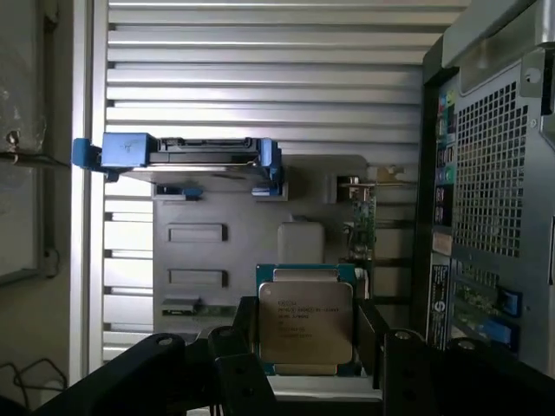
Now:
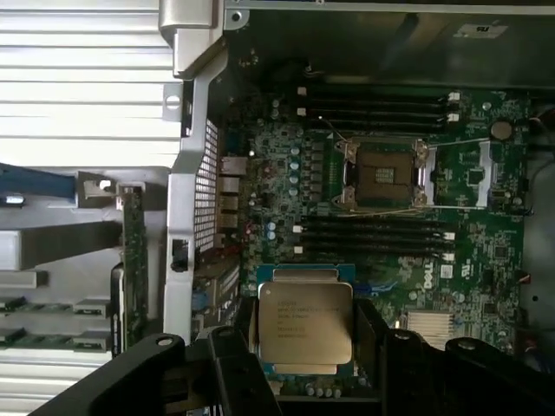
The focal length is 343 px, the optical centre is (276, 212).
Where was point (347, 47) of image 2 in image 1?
out of view
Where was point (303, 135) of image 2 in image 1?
hidden
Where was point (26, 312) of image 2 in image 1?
[214, 317]
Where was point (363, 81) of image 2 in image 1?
out of view
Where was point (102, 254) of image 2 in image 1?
hidden
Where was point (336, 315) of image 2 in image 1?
moved
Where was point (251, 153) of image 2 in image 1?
hidden
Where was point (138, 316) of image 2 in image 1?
hidden
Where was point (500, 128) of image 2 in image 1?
out of view
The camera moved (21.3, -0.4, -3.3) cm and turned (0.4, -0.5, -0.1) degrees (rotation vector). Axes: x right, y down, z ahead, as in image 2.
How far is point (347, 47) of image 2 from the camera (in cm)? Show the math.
In image 1: out of view, so can't triangulate
Depth by eye ≈ 26.7 cm
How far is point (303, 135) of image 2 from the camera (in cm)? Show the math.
In image 1: hidden, so can't triangulate
Depth by eye ≈ 35.3 cm
